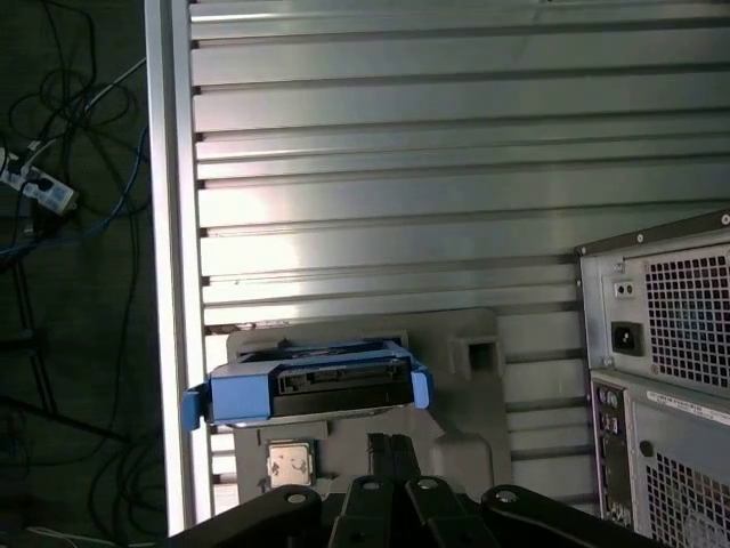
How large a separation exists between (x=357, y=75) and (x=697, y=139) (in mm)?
299

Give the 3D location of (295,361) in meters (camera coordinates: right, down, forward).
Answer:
(-0.037, 0.044, 0.242)

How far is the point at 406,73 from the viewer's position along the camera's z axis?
381 mm

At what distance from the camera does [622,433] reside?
323mm

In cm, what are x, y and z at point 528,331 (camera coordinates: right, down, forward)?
(13.6, 4.3, 37.3)

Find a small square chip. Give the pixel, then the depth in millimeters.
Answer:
(285, 461), 342 millimeters

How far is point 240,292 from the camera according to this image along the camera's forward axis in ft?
1.207

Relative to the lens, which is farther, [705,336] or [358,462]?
[358,462]

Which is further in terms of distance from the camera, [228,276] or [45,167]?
[45,167]

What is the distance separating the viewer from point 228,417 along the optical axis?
0.675 ft

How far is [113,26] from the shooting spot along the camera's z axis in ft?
4.005

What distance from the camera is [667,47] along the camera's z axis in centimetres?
38.9

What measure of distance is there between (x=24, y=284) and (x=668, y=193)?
1401 millimetres

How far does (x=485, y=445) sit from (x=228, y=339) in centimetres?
21.8

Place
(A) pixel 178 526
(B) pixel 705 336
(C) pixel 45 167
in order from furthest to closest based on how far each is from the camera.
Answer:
(C) pixel 45 167 → (A) pixel 178 526 → (B) pixel 705 336

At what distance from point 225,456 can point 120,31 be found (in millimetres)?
1315

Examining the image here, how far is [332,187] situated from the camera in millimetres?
374

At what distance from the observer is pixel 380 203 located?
0.375m
